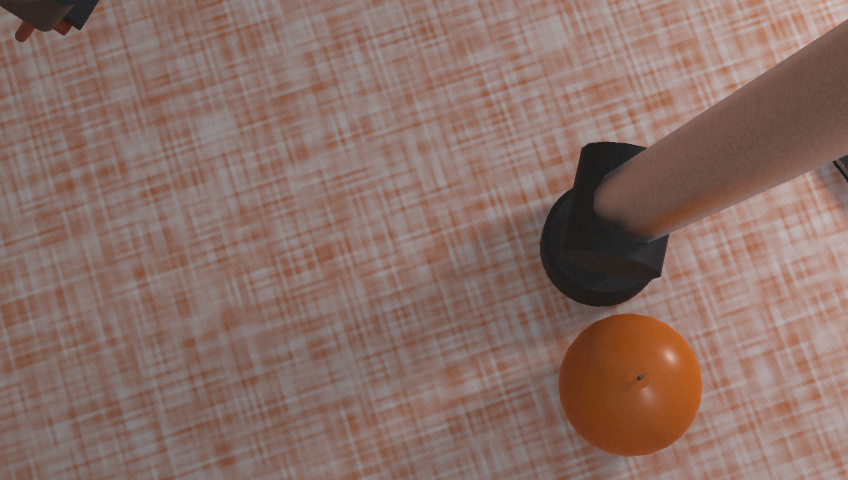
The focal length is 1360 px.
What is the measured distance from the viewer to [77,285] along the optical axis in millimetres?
855

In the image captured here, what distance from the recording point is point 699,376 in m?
0.78

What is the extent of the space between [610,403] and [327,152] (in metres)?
0.25

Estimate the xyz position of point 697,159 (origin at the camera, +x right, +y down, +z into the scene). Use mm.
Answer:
(118, -35, 586)

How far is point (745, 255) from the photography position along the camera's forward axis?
0.85 m

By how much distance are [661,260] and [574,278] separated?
0.09 metres

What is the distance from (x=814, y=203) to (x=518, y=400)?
226 millimetres

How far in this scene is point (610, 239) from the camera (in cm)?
71.9

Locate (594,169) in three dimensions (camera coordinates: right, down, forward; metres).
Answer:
(0.092, -0.038, 0.735)

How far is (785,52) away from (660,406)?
10.43 inches

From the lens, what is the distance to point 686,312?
846mm

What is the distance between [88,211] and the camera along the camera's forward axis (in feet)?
2.83

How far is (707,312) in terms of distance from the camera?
2.777 feet

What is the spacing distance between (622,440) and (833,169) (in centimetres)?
23.6

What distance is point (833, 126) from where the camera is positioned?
48.0cm

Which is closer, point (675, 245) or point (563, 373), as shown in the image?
point (563, 373)

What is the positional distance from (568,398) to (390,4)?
28.8 cm

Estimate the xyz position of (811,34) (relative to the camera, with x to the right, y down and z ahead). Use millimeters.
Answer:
(252, -133, 882)

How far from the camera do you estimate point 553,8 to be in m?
0.89

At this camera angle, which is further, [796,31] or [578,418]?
[796,31]
